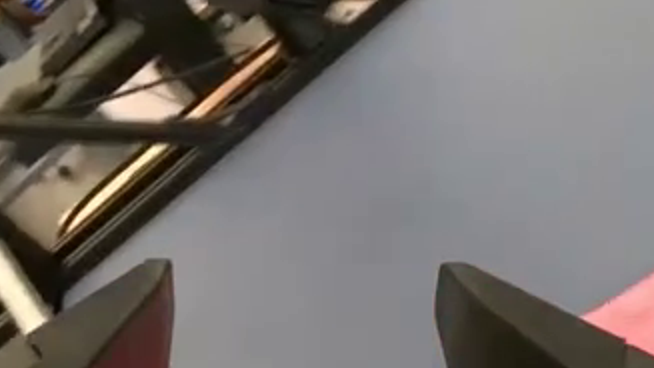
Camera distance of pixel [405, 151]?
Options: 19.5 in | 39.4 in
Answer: 19.5 in
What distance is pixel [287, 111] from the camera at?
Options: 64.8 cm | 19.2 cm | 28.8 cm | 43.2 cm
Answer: 64.8 cm
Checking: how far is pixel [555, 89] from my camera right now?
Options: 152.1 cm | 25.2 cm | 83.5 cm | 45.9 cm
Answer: 45.9 cm
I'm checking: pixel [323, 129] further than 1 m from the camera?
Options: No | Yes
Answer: No
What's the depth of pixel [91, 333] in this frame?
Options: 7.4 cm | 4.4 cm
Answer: 7.4 cm
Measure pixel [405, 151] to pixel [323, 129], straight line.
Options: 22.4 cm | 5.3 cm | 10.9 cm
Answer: 10.9 cm
